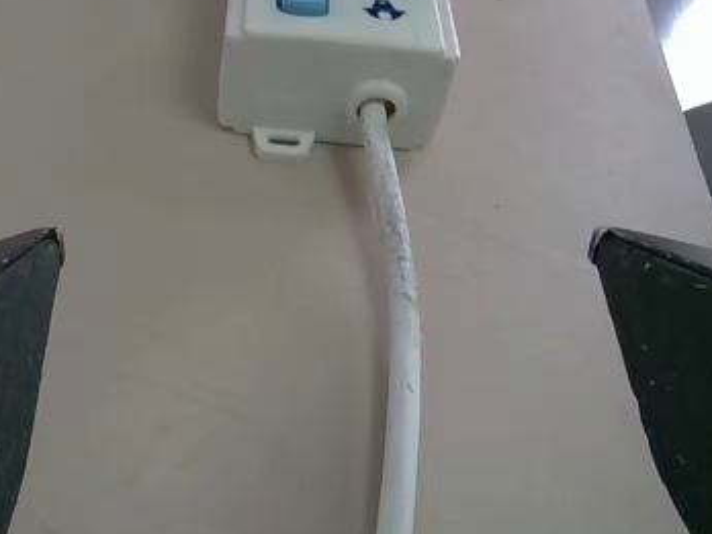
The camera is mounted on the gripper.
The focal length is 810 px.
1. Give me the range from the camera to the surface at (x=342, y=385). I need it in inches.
Approximately 6.8 in.
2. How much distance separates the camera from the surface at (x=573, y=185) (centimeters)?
That's 22.0 cm.
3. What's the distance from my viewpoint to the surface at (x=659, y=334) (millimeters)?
Estimated at 93 mm.
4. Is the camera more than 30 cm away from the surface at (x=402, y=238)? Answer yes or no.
no
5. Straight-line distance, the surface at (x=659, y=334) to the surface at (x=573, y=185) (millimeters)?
About 133 mm.
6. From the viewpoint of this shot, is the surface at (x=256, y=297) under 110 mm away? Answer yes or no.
no
